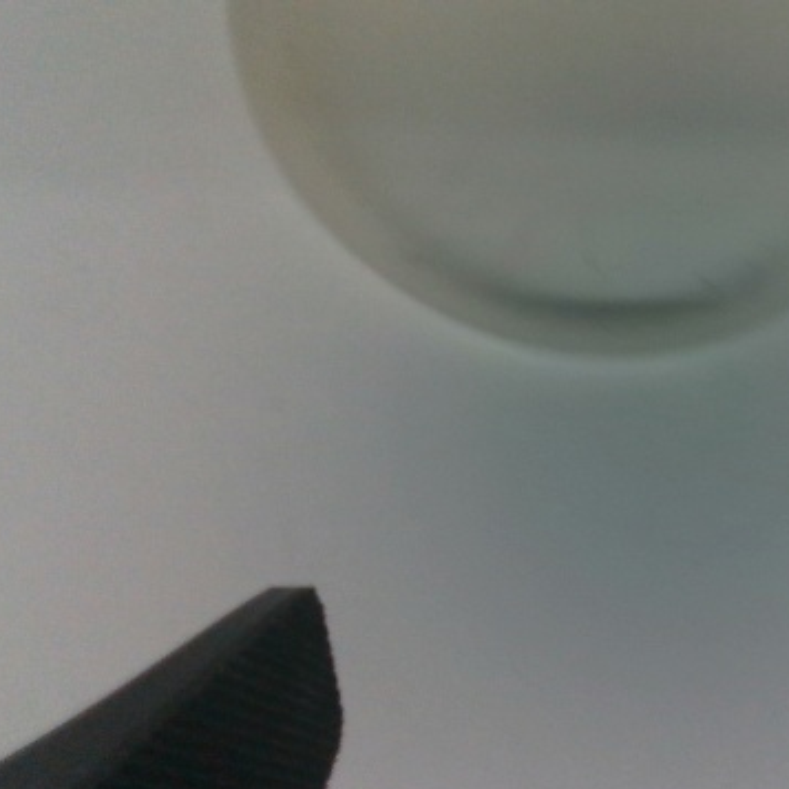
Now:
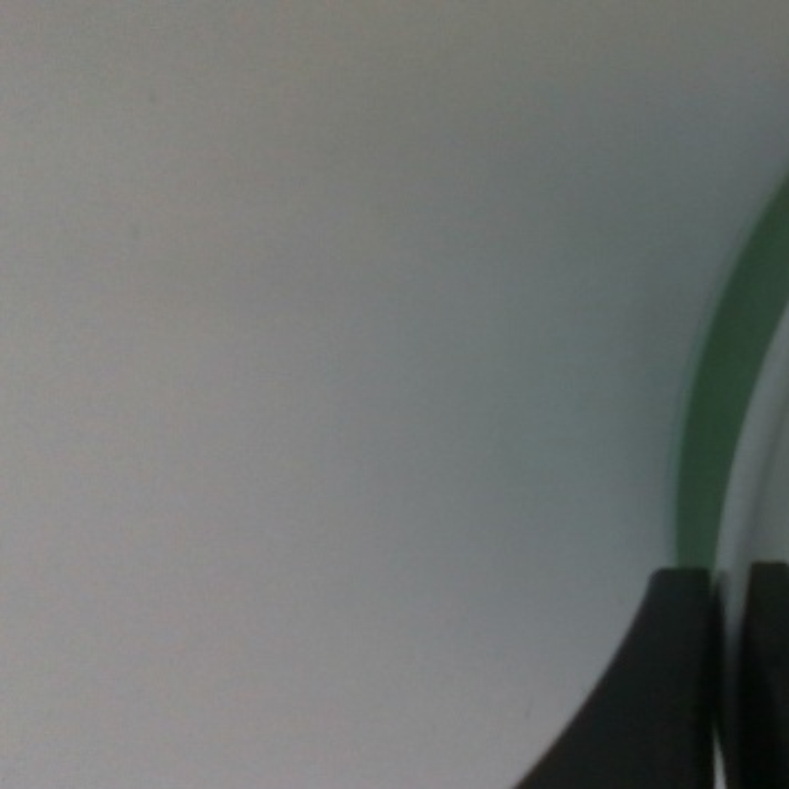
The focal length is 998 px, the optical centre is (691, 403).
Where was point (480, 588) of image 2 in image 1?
out of view
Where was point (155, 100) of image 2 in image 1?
out of view
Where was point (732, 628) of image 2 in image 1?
on the gripper
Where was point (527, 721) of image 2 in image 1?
out of view
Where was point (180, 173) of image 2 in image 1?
out of view
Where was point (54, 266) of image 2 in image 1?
out of view
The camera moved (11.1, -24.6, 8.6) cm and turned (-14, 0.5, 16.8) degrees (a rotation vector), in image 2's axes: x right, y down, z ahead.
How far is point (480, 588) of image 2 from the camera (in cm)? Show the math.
In image 1: out of view, so can't triangulate
Depth ≈ 18.0 cm
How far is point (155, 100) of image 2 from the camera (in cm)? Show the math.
In image 1: out of view, so can't triangulate
Depth ≈ 16.9 cm
